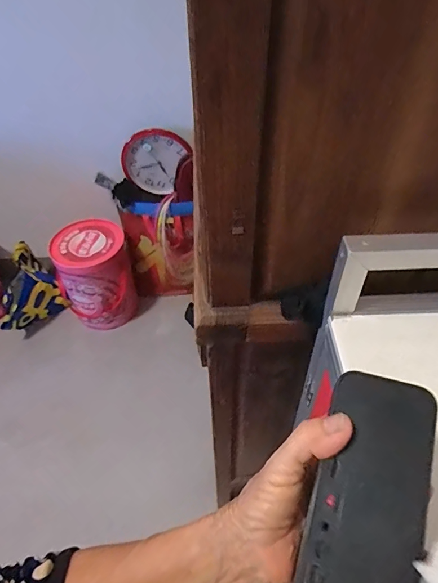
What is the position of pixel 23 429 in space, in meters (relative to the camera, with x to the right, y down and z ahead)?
(-0.875, 0.621, 1.871)

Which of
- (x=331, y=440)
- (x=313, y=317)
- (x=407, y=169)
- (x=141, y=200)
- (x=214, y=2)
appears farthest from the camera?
(x=141, y=200)

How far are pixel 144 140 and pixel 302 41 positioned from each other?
1.183 m

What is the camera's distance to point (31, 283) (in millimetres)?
1618

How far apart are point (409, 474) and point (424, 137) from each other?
0.283m

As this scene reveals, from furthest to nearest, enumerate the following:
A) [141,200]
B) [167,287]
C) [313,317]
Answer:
[167,287] → [141,200] → [313,317]

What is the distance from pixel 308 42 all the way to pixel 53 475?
2.045 metres

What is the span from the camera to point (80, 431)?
6.268 ft

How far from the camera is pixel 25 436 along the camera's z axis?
6.194ft

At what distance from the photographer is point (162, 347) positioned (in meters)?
1.780

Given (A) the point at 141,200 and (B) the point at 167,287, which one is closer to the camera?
(A) the point at 141,200

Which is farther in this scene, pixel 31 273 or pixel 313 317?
pixel 31 273

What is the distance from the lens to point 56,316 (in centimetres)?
167.6

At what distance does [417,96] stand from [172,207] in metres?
1.195

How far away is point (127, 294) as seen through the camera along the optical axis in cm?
158.6

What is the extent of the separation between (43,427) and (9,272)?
2.413 feet

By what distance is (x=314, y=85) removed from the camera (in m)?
0.322

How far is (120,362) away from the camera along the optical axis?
5.911 ft

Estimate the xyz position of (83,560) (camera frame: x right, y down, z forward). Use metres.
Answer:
(-0.096, 0.191, 0.293)

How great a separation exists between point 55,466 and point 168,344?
0.786 meters

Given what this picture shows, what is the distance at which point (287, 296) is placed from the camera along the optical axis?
0.496 meters

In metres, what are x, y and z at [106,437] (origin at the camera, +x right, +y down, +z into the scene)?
(-0.515, 0.668, 1.895)

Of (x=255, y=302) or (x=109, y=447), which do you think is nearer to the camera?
(x=255, y=302)
